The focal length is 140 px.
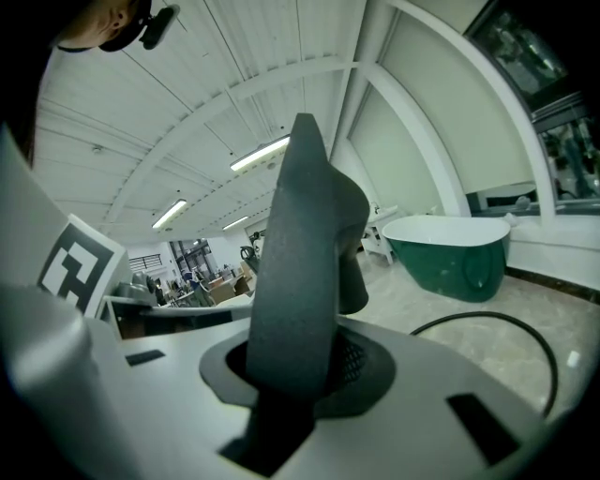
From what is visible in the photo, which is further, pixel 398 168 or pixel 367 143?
pixel 367 143

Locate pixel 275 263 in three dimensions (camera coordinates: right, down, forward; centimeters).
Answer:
(-1.2, 1.0, 6.4)

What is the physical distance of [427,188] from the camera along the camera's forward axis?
1.339 metres

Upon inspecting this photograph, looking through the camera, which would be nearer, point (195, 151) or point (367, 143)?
point (195, 151)

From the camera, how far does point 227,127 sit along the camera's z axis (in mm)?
1586

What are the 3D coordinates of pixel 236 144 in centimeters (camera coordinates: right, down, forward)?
(-109.4, -165.7, 201.7)

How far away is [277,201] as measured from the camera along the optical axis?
0.073 m

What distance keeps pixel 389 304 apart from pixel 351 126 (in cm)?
302.0

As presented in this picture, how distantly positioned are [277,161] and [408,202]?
8.649 feet

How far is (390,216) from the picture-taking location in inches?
75.77

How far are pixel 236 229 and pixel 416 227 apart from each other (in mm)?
4918

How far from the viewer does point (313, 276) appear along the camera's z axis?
0.063 m

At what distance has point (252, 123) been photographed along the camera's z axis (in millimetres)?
1736

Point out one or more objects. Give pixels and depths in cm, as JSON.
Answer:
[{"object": "nozzle", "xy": [303, 273], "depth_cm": 6.3}]

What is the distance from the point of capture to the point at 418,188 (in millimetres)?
1490

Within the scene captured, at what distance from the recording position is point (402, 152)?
1.465m

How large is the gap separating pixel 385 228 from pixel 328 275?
1.724m

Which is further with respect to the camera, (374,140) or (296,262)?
(374,140)
